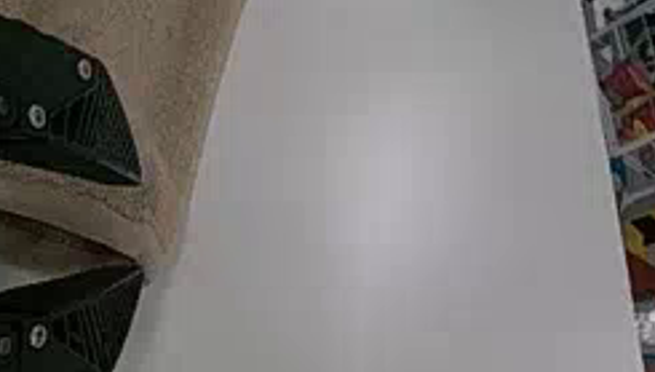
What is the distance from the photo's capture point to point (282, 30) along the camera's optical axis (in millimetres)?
348

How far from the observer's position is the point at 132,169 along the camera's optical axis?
187 millimetres

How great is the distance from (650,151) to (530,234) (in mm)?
1477

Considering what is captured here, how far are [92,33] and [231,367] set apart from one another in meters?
0.15

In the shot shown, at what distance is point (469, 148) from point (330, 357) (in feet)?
0.68

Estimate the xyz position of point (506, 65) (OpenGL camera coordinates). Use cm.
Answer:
(15.5, 10.3, -50.4)

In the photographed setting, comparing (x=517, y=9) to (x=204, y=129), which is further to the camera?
(x=517, y=9)

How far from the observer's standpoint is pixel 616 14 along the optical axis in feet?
9.25

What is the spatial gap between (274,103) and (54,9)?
0.375 feet

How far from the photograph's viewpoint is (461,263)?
0.36 metres

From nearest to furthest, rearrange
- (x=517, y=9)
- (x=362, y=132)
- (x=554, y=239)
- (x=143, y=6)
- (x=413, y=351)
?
(x=143, y=6) < (x=413, y=351) < (x=362, y=132) < (x=554, y=239) < (x=517, y=9)

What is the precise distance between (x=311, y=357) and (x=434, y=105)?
0.707 feet

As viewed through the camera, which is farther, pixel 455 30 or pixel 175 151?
pixel 455 30

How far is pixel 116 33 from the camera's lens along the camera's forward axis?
0.832ft

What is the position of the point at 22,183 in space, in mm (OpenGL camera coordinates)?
(-108, 1, -208)

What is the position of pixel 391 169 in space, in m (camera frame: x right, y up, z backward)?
(0.039, 0.009, -0.358)

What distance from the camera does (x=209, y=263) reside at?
25.9 centimetres

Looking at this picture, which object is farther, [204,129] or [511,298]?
[511,298]

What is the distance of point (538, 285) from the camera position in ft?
1.33

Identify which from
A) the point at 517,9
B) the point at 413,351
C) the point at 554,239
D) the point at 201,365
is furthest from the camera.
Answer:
the point at 517,9

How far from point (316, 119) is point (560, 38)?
14.76 inches

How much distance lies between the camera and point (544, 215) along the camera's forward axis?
44.5cm

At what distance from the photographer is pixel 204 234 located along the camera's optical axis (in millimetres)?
263
